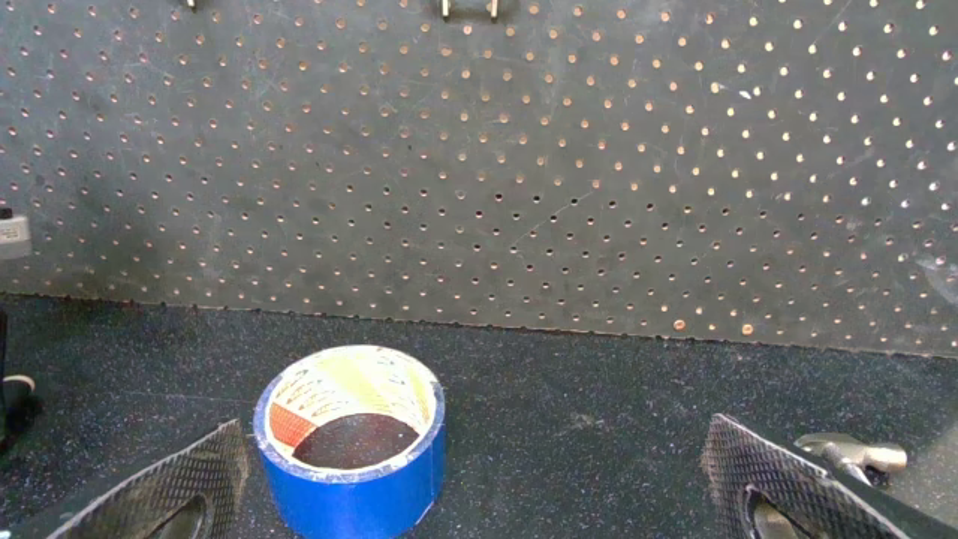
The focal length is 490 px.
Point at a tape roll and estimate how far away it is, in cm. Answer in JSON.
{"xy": [370, 500], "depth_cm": 21.4}
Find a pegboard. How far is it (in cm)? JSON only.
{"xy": [644, 166], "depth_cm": 32.3}
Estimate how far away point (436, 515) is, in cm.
24.5
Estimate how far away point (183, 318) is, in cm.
37.5
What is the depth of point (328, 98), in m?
0.32
